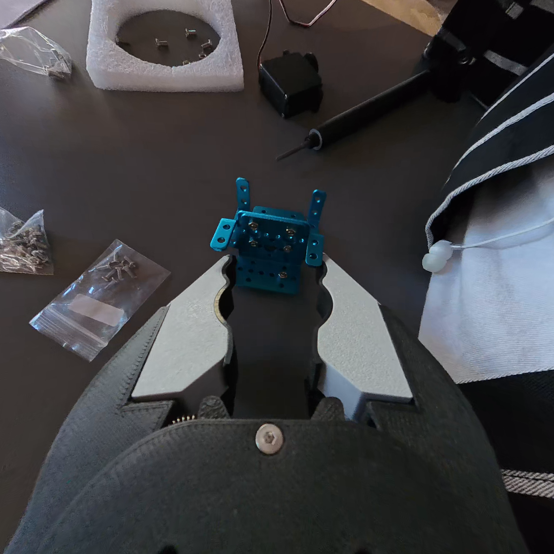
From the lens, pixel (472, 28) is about 206 millimeters away.
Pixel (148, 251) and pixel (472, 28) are 333 millimeters apart.
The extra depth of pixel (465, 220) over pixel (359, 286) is 57 millimeters.
